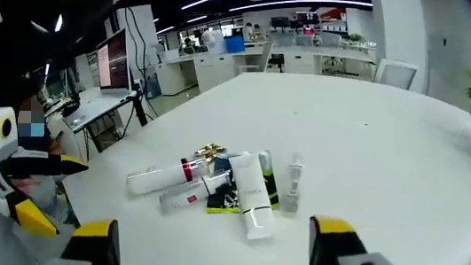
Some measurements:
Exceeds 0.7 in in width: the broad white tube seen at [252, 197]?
yes
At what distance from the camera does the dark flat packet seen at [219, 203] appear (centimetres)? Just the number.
29.3
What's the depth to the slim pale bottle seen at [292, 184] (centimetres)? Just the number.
26.2
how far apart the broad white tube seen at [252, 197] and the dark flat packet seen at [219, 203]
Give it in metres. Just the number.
0.063
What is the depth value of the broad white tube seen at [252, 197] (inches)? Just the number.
10.1
